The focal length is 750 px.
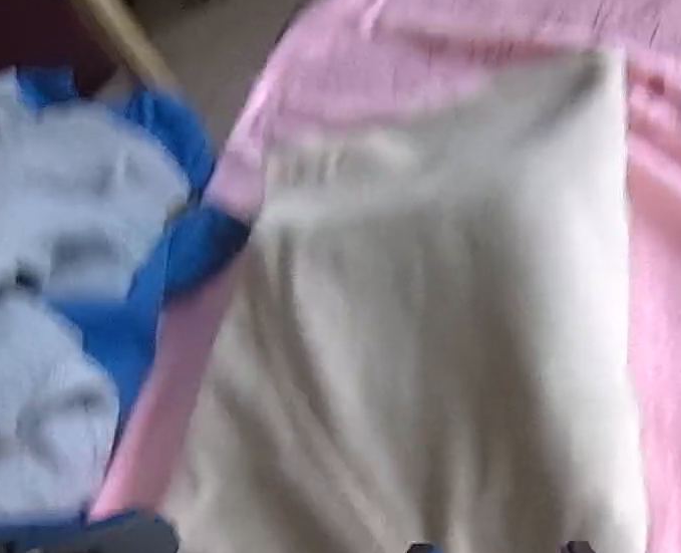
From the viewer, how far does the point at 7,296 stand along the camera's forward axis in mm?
383

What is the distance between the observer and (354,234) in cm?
31.9

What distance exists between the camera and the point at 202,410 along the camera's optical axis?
33.1cm

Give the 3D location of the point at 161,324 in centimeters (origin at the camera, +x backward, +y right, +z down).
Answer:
(-46.5, -11.4, 2.8)

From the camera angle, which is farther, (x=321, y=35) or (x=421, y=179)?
(x=321, y=35)

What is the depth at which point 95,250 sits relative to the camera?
44.2cm

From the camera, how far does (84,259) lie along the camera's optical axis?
44.0cm

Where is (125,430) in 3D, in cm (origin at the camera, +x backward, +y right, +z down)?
(-41.6, -12.8, 8.4)

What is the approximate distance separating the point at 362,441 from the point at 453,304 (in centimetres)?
5.9

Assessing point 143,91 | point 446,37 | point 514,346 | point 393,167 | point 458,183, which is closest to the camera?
point 514,346

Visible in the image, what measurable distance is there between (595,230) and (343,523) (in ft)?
0.45

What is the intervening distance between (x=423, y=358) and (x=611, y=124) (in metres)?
0.13

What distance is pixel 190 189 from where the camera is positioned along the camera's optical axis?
541 millimetres

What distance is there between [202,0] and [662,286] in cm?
270.8

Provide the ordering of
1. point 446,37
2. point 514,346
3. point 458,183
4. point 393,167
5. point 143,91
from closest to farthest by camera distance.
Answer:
point 514,346
point 458,183
point 393,167
point 446,37
point 143,91

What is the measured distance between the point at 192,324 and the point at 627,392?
28.9 centimetres

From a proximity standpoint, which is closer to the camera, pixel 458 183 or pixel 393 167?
pixel 458 183

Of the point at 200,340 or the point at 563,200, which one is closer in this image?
the point at 563,200

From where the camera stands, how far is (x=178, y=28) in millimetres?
2656

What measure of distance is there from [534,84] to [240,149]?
0.26 m

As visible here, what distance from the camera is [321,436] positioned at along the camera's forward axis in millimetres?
275

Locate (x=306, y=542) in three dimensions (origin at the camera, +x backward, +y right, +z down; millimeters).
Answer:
(-263, -15, 97)

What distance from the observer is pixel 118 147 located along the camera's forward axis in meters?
0.51
